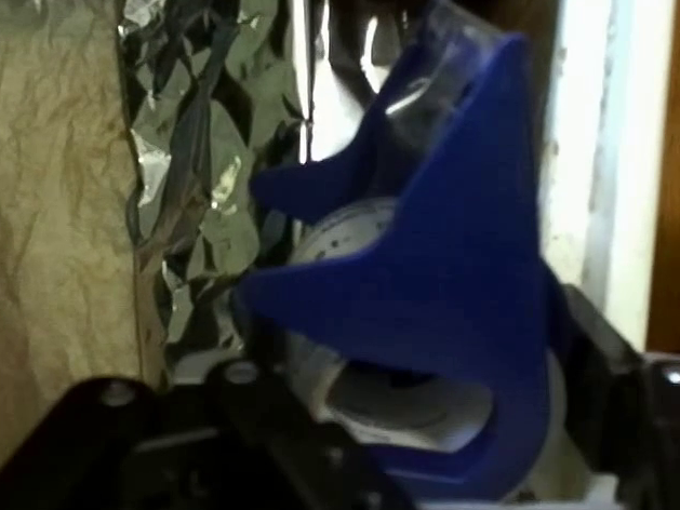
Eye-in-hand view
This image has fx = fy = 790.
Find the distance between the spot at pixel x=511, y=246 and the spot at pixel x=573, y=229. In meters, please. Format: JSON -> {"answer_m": 0.052}
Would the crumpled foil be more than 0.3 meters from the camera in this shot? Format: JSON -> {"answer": false}
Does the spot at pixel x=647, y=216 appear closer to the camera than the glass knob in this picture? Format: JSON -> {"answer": null}
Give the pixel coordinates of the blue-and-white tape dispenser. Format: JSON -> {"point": [447, 278]}
